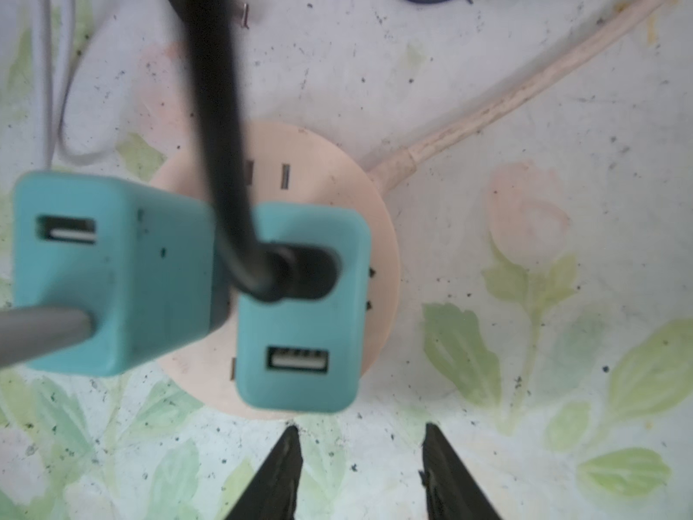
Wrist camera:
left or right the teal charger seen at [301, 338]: left
